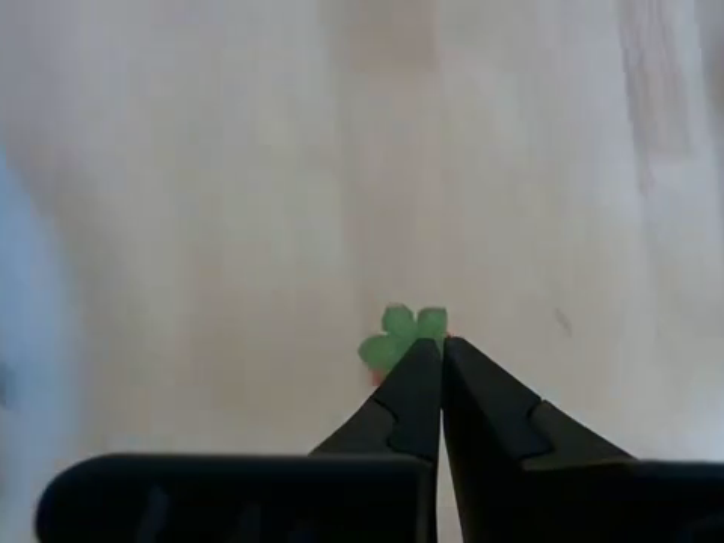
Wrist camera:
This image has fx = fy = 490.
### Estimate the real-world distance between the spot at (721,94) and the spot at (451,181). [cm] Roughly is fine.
roughly 15 cm

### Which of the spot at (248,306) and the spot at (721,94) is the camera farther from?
the spot at (721,94)

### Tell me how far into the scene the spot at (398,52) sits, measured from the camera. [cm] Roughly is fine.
roughly 20 cm

